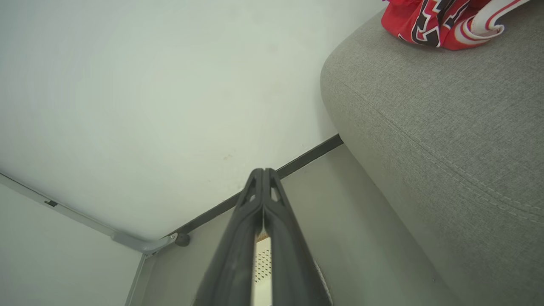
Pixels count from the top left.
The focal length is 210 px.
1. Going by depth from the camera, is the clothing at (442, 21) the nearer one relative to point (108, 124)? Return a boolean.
True
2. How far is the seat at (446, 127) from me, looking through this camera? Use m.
0.197 meters
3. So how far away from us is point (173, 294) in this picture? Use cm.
78.2 centimeters
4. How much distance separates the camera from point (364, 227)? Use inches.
20.8 inches
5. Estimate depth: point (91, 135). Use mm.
621 millimeters
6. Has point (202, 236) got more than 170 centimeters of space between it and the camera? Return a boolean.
False
